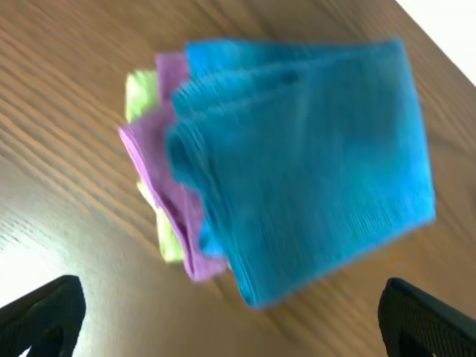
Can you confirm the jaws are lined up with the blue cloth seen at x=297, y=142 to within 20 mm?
no
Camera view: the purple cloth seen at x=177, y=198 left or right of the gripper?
left
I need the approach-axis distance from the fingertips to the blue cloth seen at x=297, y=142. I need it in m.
0.092 m
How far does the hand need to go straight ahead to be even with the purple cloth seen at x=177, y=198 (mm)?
97 mm
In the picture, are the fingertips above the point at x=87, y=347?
yes
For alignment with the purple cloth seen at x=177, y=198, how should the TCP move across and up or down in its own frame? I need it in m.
left: 0.030 m, down: 0.023 m
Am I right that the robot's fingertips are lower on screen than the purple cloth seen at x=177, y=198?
yes
